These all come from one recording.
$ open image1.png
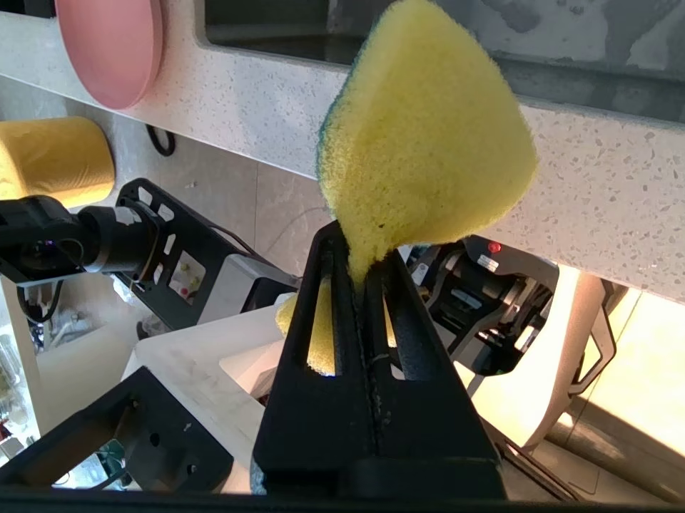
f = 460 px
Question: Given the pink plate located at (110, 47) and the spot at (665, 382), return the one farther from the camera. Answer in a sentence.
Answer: Comparing the pink plate located at (110, 47) with the spot at (665, 382), the object at greater depth is the spot at (665, 382).

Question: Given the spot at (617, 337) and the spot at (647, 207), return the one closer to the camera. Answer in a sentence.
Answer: Of the spot at (617, 337) and the spot at (647, 207), the lower depth value goes to the spot at (647, 207).

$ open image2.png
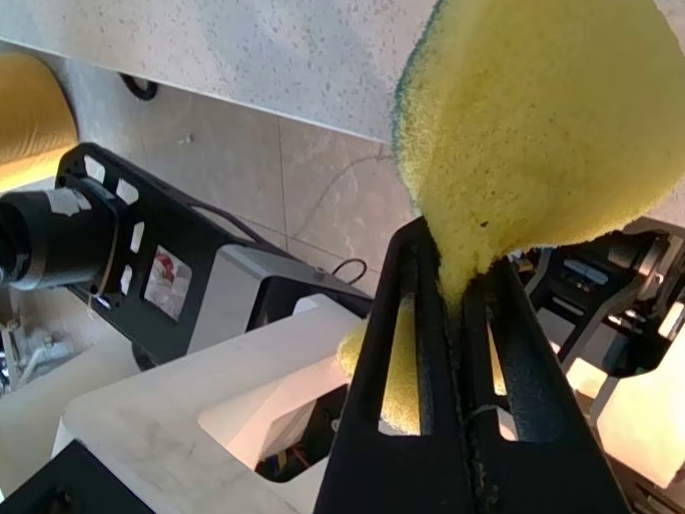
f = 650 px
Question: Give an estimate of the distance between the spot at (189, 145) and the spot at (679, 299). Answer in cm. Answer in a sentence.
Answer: As the crow flies, the spot at (189, 145) to the spot at (679, 299) is 143.9 centimeters.

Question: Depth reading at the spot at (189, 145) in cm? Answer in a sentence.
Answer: Along the camera's viewing axis, the spot at (189, 145) is 196.6 centimeters out.

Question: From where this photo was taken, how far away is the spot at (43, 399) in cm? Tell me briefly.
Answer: The spot at (43, 399) sits 185.2 centimeters from the camera.

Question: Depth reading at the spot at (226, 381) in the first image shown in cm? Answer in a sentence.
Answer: The scene depth at the spot at (226, 381) in the first image shown is 32.4 centimeters.

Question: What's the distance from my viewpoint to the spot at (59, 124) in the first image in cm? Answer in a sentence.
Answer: From where the picture was taken, the spot at (59, 124) in the first image is about 205.5 centimeters away.

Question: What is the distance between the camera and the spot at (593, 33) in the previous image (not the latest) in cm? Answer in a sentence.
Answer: The distance from the camera to the spot at (593, 33) in the previous image (not the latest) is 43.9 centimeters.

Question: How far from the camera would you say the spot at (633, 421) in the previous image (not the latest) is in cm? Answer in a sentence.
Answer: The image puts the spot at (633, 421) in the previous image (not the latest) at a depth of 119.1 centimeters.

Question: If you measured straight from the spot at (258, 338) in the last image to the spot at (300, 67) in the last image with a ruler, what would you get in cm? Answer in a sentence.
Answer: The spot at (258, 338) in the last image and the spot at (300, 67) in the last image sit about 17.1 centimeters from each other.

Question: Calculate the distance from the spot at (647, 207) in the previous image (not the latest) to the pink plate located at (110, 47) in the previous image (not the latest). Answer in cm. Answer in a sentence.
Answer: distance from the spot at (647, 207) in the previous image (not the latest) to the pink plate located at (110, 47) in the previous image (not the latest) is roughly 57.2 centimeters

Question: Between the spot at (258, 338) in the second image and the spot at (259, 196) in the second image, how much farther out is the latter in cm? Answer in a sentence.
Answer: From the camera, the spot at (259, 196) in the second image is more distant than the spot at (258, 338) in the second image by 142.4 centimeters.

